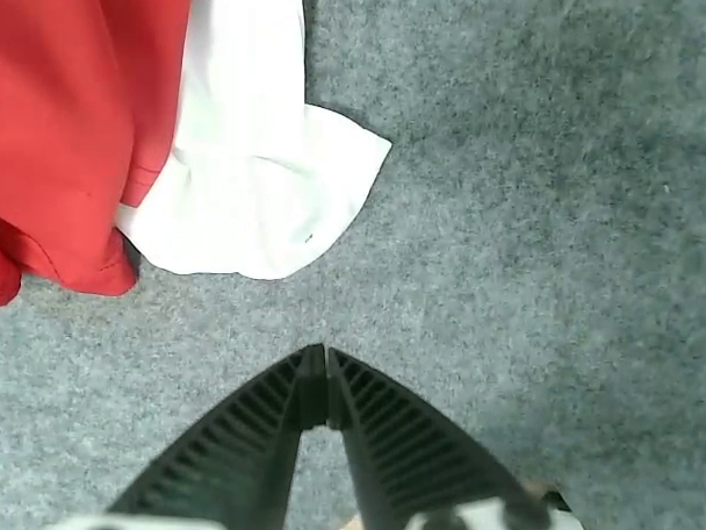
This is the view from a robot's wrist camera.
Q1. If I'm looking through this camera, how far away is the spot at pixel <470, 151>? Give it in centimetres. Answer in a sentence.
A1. Along the camera's viewing axis, the spot at pixel <470, 151> is 21.3 centimetres out.

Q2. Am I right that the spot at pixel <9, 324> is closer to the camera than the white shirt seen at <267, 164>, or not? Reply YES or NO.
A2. NO

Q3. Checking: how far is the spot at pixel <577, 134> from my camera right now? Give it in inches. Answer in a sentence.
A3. From the lens, the spot at pixel <577, 134> is about 8.2 inches away.

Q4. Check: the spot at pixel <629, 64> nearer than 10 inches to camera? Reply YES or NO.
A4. YES

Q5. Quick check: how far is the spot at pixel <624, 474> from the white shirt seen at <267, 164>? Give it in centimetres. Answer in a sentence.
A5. The direct distance between the spot at pixel <624, 474> and the white shirt seen at <267, 164> works out to 21.0 centimetres.

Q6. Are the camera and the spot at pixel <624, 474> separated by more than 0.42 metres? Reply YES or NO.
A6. NO

